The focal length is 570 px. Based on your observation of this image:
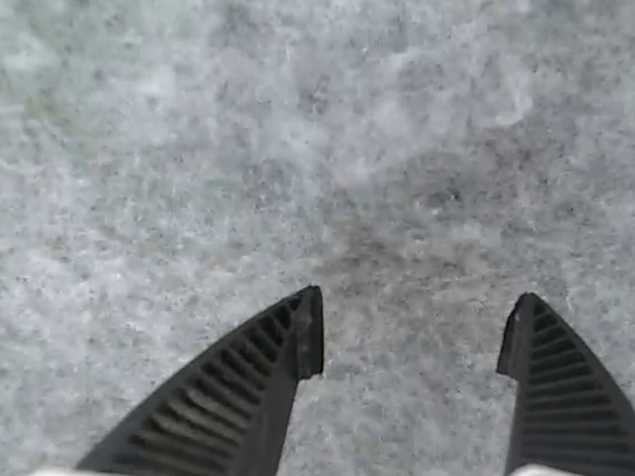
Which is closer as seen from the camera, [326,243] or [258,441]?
[258,441]

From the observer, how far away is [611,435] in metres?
0.09

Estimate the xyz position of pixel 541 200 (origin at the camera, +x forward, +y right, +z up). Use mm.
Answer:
(140, 55, 9)

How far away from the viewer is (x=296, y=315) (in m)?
0.12

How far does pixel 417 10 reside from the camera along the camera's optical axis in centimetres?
13.2

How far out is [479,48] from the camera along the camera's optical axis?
0.13m

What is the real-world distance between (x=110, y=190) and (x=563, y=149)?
4.34 inches

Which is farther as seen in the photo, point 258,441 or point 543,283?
point 543,283

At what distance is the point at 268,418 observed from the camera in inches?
3.88

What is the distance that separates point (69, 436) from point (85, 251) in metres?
0.05

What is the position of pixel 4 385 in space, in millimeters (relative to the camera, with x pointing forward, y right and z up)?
(146, -76, -36)

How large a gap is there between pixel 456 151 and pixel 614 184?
0.132 ft

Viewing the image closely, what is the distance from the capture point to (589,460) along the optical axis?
8.2cm

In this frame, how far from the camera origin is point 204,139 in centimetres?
13.7

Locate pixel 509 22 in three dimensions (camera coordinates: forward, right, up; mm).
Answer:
(132, 46, 51)

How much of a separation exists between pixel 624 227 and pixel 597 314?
0.02 meters

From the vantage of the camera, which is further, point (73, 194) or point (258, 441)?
point (73, 194)

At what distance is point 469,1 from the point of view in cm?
13.1

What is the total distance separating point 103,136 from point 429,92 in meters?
0.08

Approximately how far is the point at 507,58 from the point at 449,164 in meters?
0.03

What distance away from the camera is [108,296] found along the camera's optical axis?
0.14 metres
